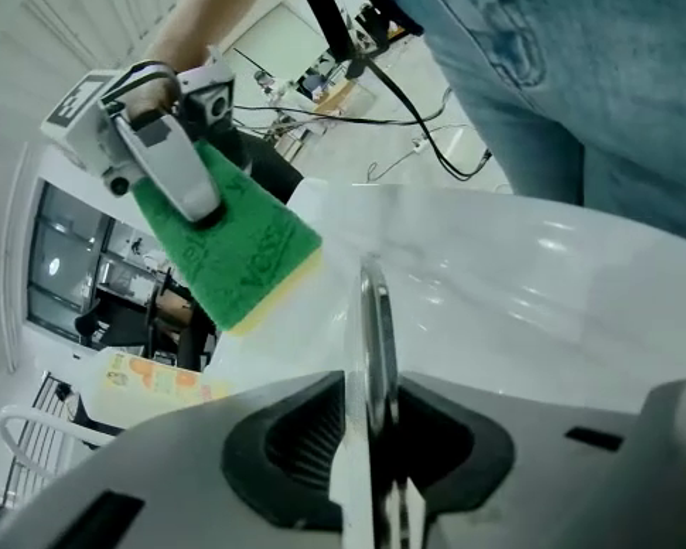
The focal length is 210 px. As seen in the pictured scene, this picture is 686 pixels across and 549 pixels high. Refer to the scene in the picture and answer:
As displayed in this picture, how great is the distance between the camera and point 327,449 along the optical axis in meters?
0.084

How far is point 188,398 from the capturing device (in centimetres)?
23.9

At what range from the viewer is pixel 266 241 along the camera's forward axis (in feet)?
0.330

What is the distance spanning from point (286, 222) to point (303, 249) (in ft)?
0.054

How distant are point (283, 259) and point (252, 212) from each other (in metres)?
0.030

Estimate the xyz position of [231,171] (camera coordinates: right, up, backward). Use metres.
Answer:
(-0.067, 0.059, -0.111)

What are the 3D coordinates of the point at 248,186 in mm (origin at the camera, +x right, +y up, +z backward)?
(-53, 48, -108)

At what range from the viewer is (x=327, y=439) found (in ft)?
0.279

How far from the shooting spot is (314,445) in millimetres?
76

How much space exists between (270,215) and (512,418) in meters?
0.132

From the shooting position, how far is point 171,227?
0.324 feet

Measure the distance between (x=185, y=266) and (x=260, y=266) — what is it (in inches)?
1.53

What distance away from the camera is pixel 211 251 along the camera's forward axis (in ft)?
0.314

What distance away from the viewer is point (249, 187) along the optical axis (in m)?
0.108

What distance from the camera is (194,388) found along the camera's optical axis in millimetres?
261

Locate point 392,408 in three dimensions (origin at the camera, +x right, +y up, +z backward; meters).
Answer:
(0.021, -0.059, -0.084)

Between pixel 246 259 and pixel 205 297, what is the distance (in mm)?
27
